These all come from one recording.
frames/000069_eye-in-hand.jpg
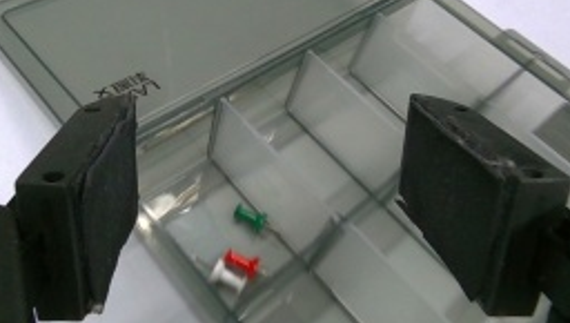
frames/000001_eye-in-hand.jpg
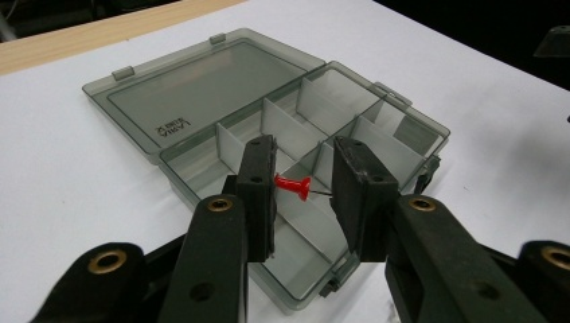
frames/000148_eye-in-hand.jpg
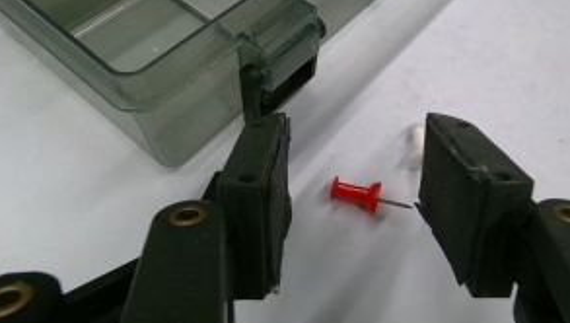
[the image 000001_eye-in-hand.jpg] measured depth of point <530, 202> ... 26.5cm
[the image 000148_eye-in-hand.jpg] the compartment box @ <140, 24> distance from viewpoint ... 14.7cm
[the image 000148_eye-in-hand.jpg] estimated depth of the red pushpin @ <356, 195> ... 11.2cm
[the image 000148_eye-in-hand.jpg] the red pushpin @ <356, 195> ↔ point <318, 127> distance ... 2.7cm
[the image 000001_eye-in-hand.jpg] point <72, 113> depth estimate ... 25.9cm
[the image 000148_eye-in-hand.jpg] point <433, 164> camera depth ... 8.8cm
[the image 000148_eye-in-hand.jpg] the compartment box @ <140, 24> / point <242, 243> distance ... 10.7cm
